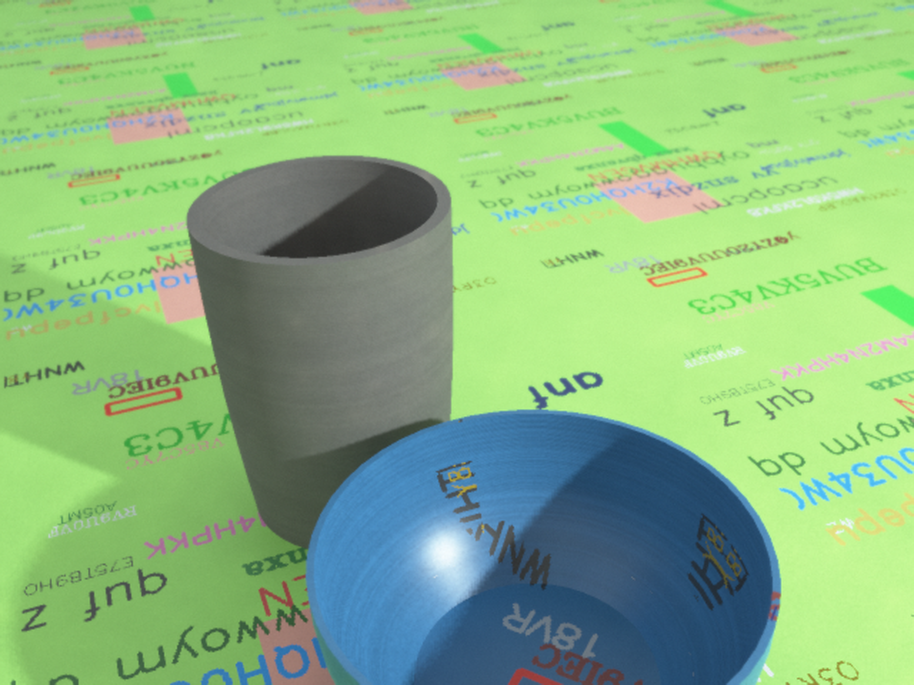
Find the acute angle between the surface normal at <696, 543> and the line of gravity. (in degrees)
69
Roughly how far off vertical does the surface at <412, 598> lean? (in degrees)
45
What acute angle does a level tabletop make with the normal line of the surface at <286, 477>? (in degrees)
4
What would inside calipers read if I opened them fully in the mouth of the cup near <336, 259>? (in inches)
2
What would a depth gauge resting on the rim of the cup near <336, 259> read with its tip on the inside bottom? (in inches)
3
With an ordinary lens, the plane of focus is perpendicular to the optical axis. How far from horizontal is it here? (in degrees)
58
